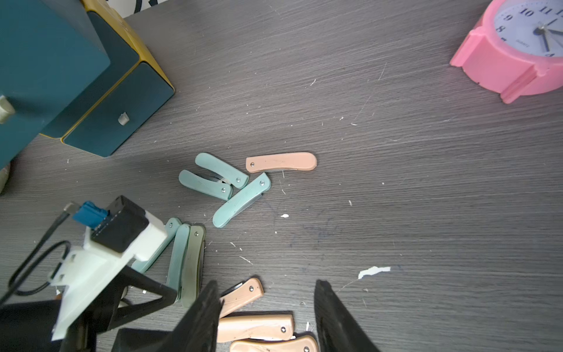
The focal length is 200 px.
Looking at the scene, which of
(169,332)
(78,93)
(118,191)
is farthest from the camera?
(118,191)

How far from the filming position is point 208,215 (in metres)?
0.293

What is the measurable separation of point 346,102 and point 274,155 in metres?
0.120

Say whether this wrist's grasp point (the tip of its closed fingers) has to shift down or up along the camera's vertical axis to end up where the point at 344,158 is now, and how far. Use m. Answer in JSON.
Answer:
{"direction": "up", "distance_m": 0.073}

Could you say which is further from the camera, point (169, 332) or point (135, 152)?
point (135, 152)

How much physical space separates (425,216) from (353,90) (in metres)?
0.171

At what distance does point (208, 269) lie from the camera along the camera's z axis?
10.64 inches

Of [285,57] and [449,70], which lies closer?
[449,70]

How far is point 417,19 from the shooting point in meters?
0.269

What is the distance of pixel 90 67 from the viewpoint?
0.194 meters

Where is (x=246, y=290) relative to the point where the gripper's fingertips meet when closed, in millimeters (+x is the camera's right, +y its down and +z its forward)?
(-32, 77, 144)

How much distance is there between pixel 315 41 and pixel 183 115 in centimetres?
25.5

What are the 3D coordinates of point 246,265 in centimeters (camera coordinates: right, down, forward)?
(-3.3, 10.6, 25.5)

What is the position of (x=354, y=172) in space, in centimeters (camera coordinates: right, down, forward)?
(10.1, -0.6, 24.3)

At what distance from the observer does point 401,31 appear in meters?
0.271

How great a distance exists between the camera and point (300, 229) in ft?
0.804

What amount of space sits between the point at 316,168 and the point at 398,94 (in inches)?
5.33

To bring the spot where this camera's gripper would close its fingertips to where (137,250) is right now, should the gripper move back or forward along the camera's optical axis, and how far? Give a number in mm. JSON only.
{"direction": "forward", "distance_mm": 64}

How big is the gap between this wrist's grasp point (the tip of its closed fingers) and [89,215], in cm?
14.9

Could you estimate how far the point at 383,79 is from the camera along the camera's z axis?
0.857 ft

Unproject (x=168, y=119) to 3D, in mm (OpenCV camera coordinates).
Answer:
(-194, -101, 369)

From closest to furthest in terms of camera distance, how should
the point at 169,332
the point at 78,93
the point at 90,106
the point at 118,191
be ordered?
1. the point at 169,332
2. the point at 78,93
3. the point at 90,106
4. the point at 118,191

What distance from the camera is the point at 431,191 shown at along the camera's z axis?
21.3 centimetres

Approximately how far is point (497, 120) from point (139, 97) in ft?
1.628

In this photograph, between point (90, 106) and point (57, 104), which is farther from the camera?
point (90, 106)

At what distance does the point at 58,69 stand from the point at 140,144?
0.202 meters

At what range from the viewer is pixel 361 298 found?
208mm
